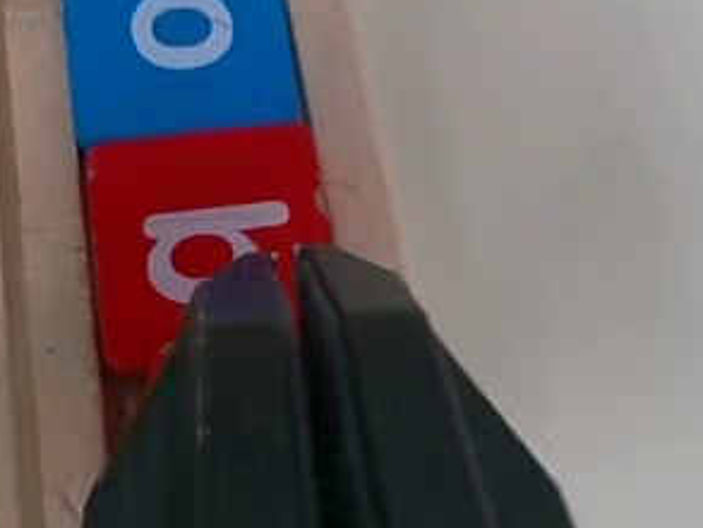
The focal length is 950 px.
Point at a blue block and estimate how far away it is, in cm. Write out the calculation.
Location: (181, 46)
Endpoints: (68, 49), (287, 22)
Span in pixels = √((287 − 68)² + (49 − 22)²) = 221 px
Real span ≈ 3.0 cm
Distance from the camera = focal length × real span / span in pixels = 950 × 3.0 / 221 = 12.9 cm
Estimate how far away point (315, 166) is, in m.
0.120
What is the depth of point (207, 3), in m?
0.131
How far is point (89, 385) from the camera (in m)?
0.117
